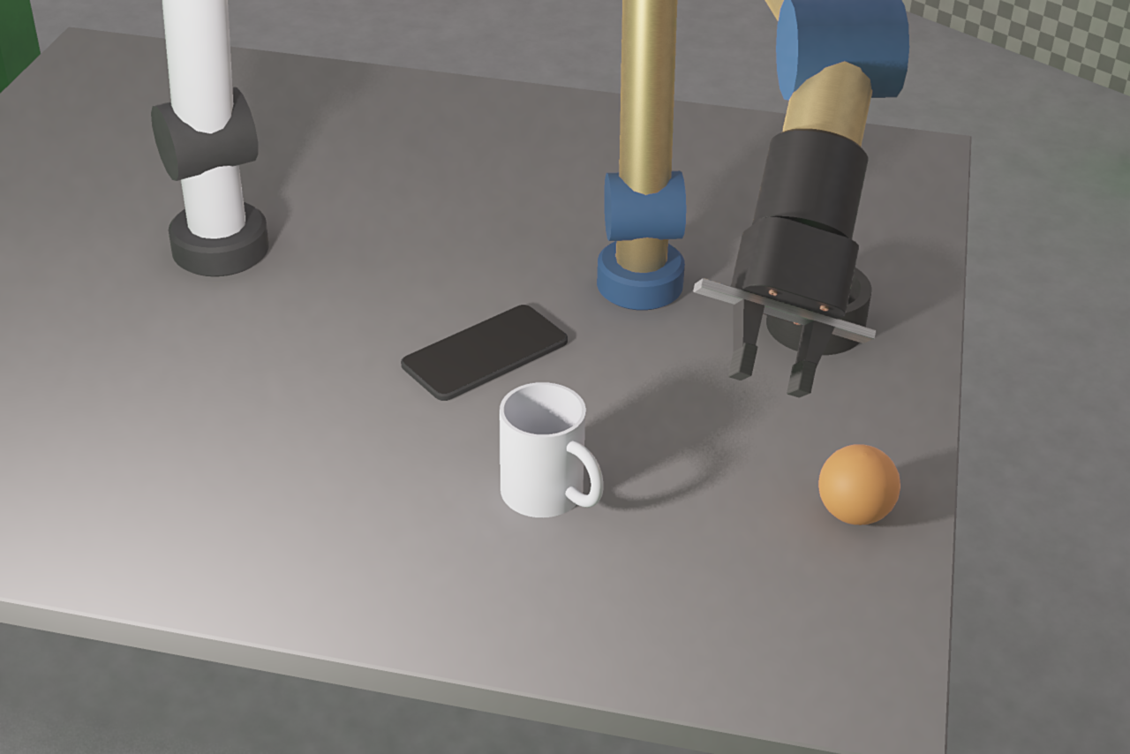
Which object has the greater depth, the mug at (548, 459) or the phone at (483, 352)? phone
What is the direct line distance between the mug at (548, 459) and the phone at (483, 352) in meters? Number only. 0.23
does the camera sit more than 2 m from the point at (644, 610)
Reply YES or NO. NO.
Compute the depth of the ball at (859, 485) in camera coordinates. Answer in meters. Number only. 1.30
